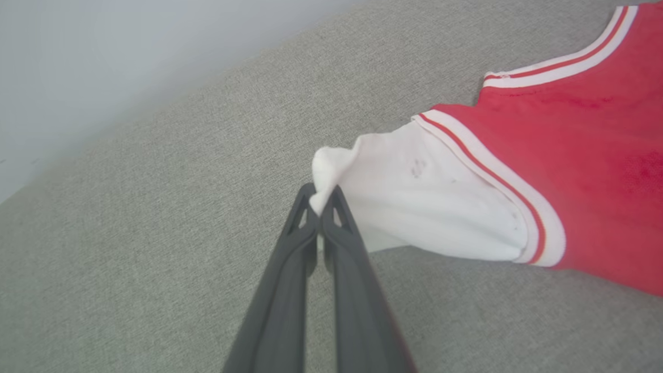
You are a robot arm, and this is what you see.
Depth reading at pixel (593,185) (cm)? A rough figure will do. 16
Camera-wise, pixel (173,331) or pixel (100,7), which is closer? pixel (173,331)
Which object, pixel (70,105) or pixel (625,342), has more distance to the camera? pixel (70,105)
Guess how far pixel (147,330) is from the lens. In cm, please. A rough figure will do. 19
what's the real distance pixel (625,342) to pixel (225,270)
In cm, please. A rough figure will do. 24
how far away is pixel (225,270) from the camera in this shot
In cm, please. A rough figure will do. 19
Length of the straight line joining pixel (70,105) and pixel (100,7) (cm)? A rough figure will do. 15
